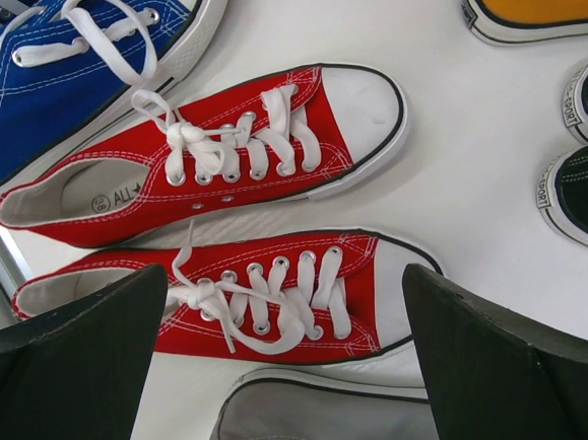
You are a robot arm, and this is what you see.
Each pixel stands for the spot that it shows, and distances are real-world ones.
The estimated distance from pixel (559, 206) to pixel (343, 240) is 14.4 centimetres.
The camera is separated from pixel (547, 214) by 26.9 centimetres.
The actual distance between pixel (547, 214) and pixel (585, 205) is close to 2.9 centimetres.
The direct distance between pixel (56, 356) and pixel (111, 179) works out to 21.6 centimetres.
